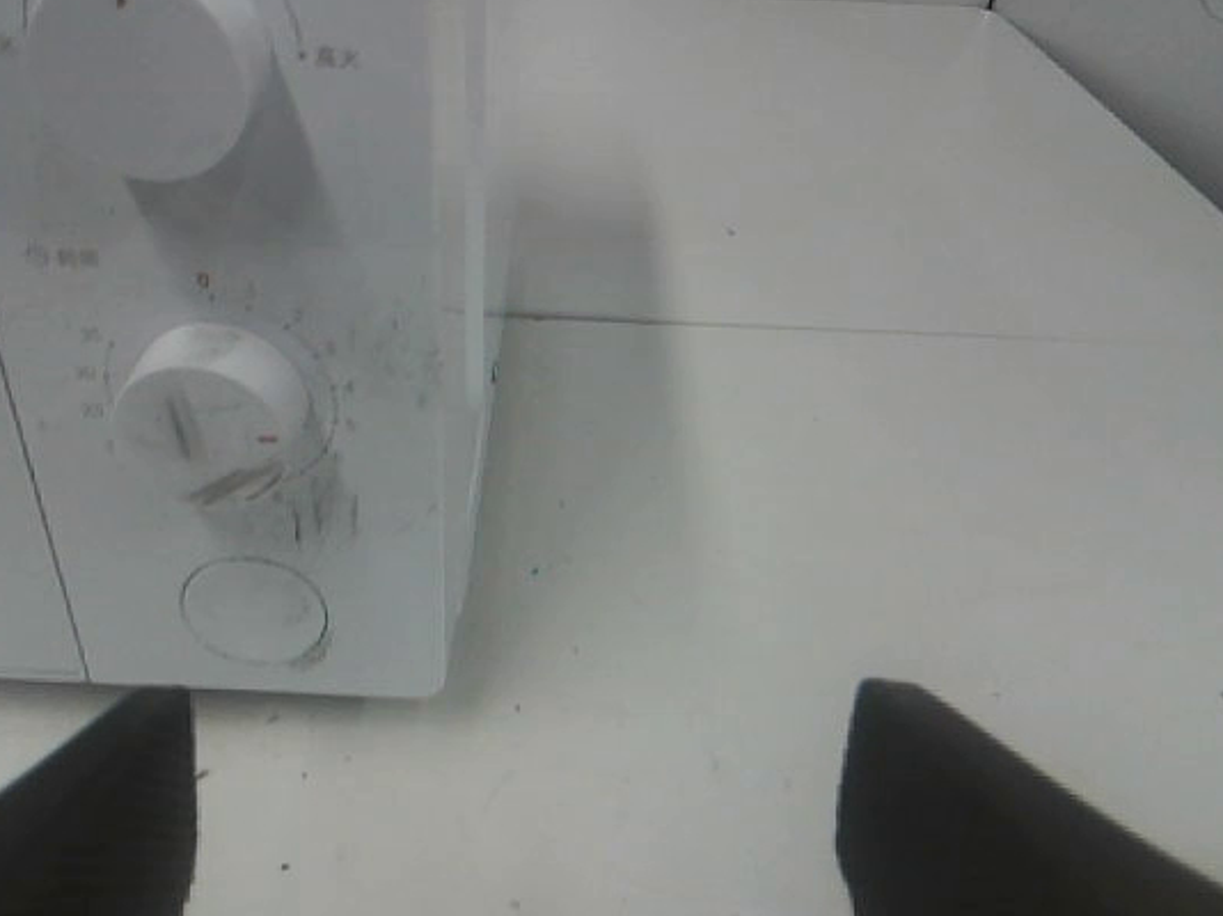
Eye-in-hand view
### Identify whichever of the timer knob at [211, 417] and the door button at [257, 612] lies farther from the camera.
The door button.

### Can you measure the door button at [257, 612] to the timer knob at [211, 417]?
About 67 millimetres.

### width of the door button at [257, 612]?
About 35 millimetres.

